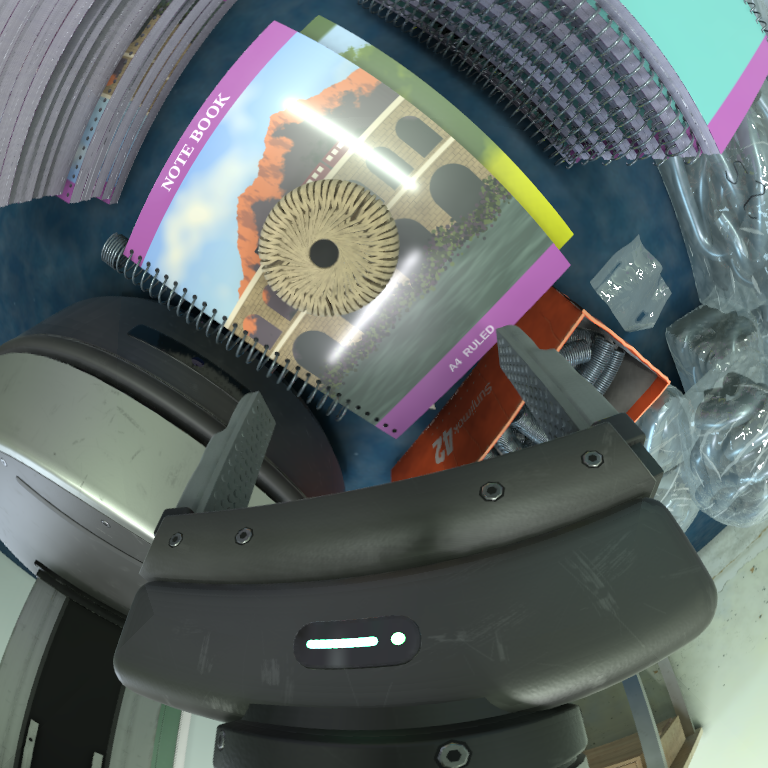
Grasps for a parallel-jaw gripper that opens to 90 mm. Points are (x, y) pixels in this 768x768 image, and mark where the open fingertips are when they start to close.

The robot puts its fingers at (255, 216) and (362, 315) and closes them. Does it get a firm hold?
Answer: Yes

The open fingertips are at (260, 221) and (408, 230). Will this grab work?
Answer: Yes

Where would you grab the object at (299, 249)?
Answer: [[270, 195], [391, 293]]

